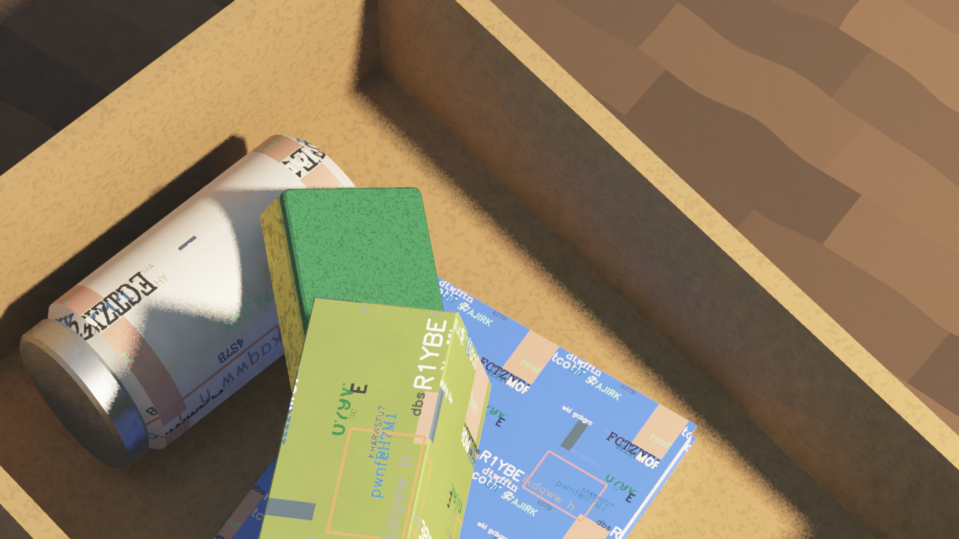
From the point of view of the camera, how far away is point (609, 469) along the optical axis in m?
1.873

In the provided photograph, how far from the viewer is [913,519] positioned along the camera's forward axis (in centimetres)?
182.5

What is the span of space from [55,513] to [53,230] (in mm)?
121

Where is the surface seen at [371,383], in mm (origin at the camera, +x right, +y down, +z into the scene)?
(-42, 44, 1725)

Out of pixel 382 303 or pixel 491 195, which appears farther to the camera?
pixel 491 195

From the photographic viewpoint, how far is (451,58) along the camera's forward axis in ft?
6.267

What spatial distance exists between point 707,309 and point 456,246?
136 mm

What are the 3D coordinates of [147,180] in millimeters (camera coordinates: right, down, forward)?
(-142, -38, 1897)

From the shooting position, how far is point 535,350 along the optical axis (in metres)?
1.901

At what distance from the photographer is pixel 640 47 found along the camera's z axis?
1.993 metres

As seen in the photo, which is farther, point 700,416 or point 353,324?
point 700,416

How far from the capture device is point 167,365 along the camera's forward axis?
1838 mm

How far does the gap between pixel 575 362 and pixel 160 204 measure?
0.192m

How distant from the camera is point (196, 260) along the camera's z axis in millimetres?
1851

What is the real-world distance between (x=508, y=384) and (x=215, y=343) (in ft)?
0.432

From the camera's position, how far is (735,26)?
6.556 ft
